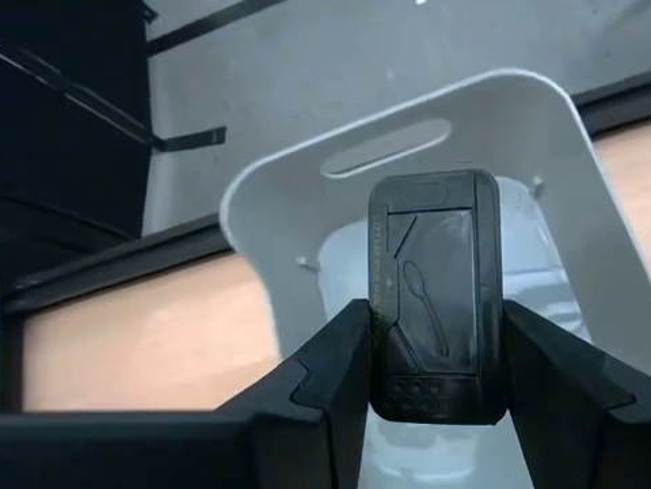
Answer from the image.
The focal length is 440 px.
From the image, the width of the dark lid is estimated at three centimetres.
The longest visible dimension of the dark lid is six centimetres.
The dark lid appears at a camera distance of ten centimetres.
